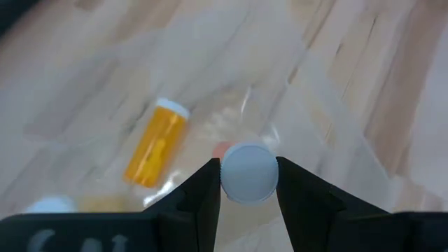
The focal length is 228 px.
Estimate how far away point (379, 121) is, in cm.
20.3
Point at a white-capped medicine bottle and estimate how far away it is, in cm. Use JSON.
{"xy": [249, 173], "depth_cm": 9.6}
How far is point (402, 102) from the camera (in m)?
0.209
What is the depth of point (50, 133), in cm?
18.2
